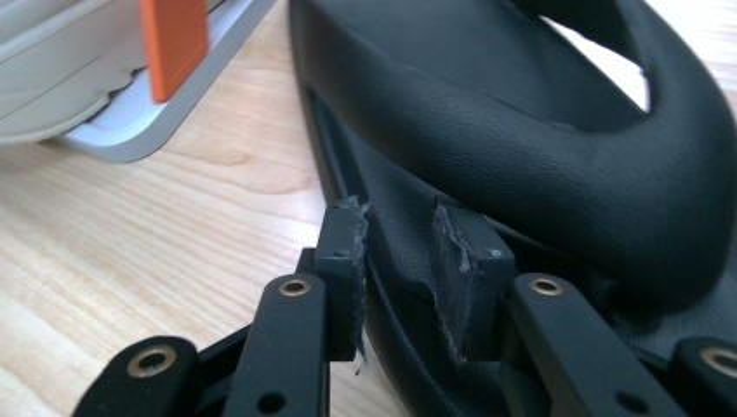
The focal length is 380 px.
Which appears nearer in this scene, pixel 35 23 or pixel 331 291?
pixel 331 291

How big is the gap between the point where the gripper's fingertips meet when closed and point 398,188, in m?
0.016

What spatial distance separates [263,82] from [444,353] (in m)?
0.158

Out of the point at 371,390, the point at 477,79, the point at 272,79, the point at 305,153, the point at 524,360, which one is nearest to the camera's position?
the point at 524,360

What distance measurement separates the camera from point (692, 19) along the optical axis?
168mm

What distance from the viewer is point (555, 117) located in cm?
12.4

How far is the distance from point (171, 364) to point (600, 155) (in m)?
0.083

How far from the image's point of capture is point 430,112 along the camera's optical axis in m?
0.081

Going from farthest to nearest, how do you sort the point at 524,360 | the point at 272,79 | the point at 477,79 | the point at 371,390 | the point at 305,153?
the point at 272,79, the point at 305,153, the point at 477,79, the point at 371,390, the point at 524,360

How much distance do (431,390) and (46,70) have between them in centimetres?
19.0

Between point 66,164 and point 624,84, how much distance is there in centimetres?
25.6

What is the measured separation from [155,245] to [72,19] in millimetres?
100

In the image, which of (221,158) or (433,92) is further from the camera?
(221,158)

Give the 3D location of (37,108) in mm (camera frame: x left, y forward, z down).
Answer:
(140, 160, -42)

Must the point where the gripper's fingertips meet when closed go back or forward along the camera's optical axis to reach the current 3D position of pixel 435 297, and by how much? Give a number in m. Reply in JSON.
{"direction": "back", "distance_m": 0.020}

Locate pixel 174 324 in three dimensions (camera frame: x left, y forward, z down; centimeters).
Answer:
(7.0, 13.6, 4.2)

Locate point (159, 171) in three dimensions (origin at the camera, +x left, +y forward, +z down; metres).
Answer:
(0.096, 0.172, -0.017)

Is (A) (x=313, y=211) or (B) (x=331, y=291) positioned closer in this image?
(B) (x=331, y=291)

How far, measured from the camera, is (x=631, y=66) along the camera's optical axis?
0.525 ft

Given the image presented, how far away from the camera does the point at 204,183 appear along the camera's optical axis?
16.5 cm

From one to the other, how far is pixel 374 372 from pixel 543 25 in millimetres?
159

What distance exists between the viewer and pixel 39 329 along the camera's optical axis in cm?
14.3

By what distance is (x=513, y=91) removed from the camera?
136 mm

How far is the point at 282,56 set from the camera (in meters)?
0.198

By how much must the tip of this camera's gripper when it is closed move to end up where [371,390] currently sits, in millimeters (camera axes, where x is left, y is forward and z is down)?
(8, 5, 50)

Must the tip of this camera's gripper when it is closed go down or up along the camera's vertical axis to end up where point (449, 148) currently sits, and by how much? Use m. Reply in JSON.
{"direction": "up", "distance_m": 0.019}

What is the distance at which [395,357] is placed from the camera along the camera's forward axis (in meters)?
0.093
